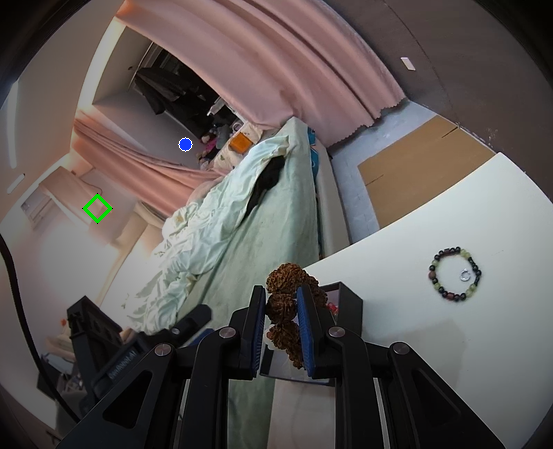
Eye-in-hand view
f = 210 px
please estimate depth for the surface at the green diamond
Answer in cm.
173
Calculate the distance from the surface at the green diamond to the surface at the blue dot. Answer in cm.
128
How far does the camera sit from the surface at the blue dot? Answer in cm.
214
